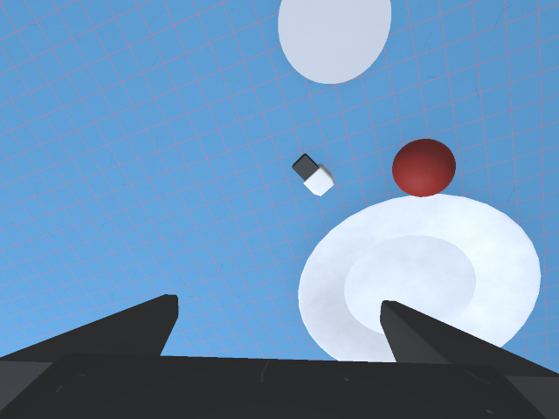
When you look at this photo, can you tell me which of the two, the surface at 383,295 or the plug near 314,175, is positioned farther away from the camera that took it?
The surface at 383,295
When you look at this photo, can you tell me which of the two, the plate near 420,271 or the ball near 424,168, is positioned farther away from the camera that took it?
The plate
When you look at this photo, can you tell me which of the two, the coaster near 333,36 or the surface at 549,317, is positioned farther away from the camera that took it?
The surface at 549,317
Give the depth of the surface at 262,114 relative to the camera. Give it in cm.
Approx. 27.9 cm
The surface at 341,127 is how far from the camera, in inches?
Approx. 10.9 in
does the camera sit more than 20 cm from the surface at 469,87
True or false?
True
